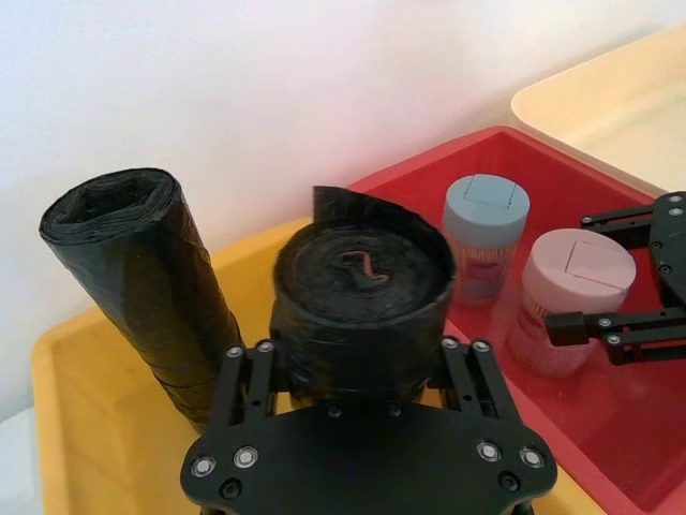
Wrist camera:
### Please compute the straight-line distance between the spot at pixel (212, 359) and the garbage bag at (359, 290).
10.7 centimeters

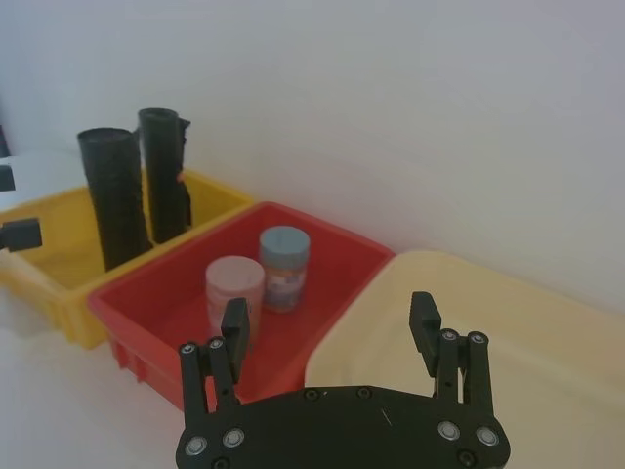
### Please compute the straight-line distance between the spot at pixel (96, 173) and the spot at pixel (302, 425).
31.1 centimeters

